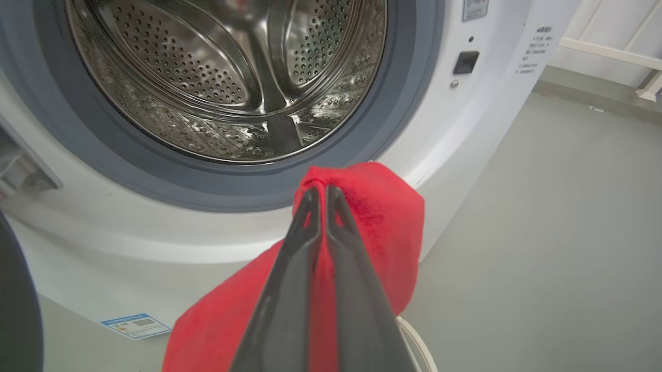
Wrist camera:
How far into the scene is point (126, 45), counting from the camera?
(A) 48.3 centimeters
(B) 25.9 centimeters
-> A
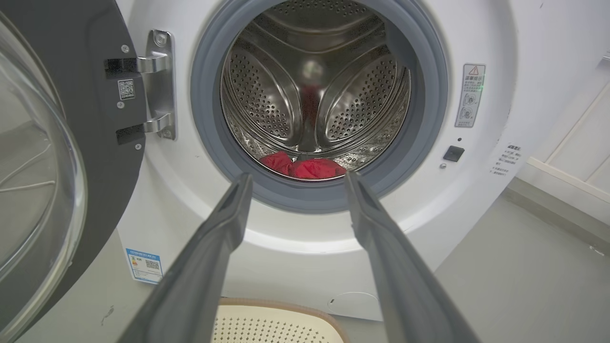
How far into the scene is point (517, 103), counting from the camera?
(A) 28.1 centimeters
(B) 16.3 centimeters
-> A
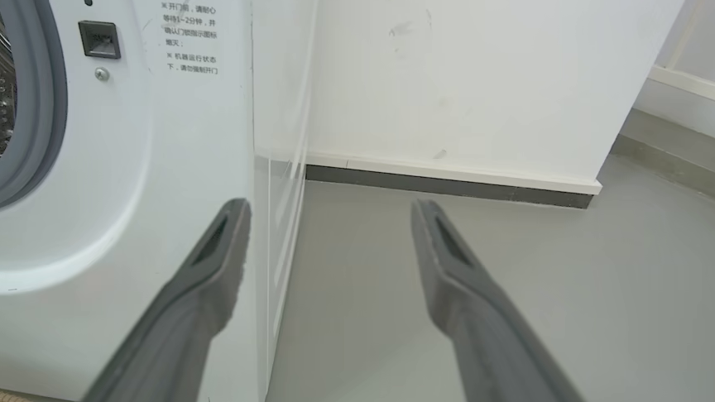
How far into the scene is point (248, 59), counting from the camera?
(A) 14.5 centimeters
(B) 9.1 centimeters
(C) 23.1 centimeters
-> C
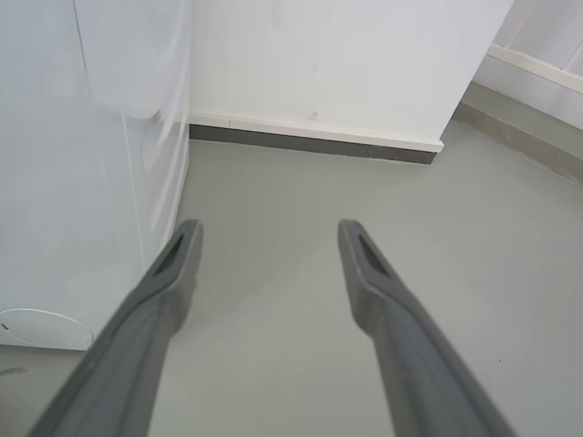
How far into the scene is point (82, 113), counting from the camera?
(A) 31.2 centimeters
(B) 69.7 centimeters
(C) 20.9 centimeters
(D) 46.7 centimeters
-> C
